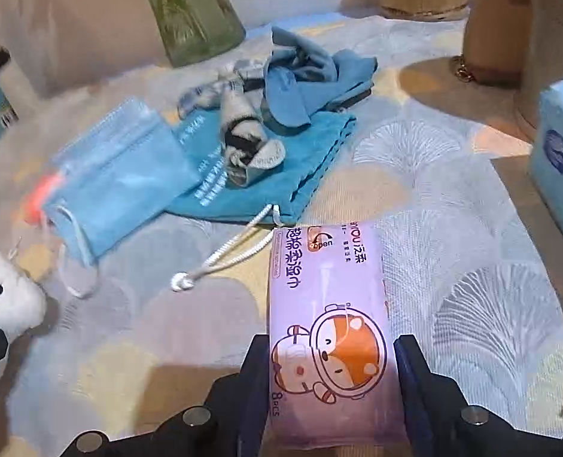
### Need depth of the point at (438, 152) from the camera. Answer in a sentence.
The camera sees the point at (438, 152) at a depth of 0.174 m.

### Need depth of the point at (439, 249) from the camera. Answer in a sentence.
The camera sees the point at (439, 249) at a depth of 0.140 m.

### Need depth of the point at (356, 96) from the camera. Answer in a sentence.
The camera sees the point at (356, 96) at a depth of 0.223 m.

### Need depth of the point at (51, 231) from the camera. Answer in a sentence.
The camera sees the point at (51, 231) at a depth of 0.242 m.

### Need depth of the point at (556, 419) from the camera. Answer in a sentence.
The camera sees the point at (556, 419) at a depth of 0.083 m.

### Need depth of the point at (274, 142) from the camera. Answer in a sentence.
The camera sees the point at (274, 142) at a depth of 0.184 m.

